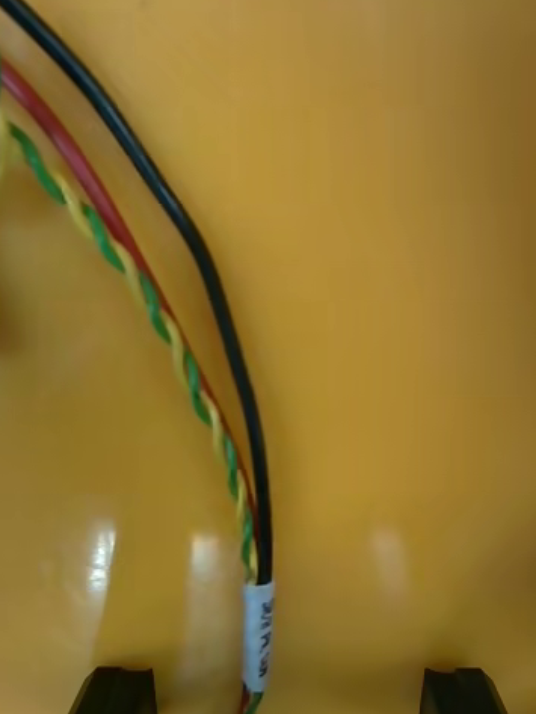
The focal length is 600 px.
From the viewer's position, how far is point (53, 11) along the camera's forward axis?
0.057 m

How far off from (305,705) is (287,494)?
0.153ft

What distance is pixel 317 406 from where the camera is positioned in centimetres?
7.5

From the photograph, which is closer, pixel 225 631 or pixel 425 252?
pixel 425 252

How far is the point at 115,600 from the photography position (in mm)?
89

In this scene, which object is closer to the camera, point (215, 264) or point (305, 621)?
point (215, 264)

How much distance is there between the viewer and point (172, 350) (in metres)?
0.069

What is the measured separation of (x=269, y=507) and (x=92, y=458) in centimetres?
2.4

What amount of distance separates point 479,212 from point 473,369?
0.019 m

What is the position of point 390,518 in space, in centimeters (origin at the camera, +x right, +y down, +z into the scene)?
(1.7, 2.3, 8.2)

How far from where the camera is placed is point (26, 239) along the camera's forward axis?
0.066 meters

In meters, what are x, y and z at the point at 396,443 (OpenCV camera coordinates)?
(0.017, 0.011, 0.077)

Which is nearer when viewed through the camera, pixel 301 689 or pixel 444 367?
pixel 444 367

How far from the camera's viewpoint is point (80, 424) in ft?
0.249

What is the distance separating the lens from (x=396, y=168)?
0.063 meters

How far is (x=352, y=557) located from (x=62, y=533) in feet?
0.136

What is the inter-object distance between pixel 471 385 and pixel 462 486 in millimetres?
16

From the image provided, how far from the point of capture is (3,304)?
6.9cm

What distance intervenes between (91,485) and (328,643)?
0.046 metres

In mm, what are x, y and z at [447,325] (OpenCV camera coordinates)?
(21, -4, 70)

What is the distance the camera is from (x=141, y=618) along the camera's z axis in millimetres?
90
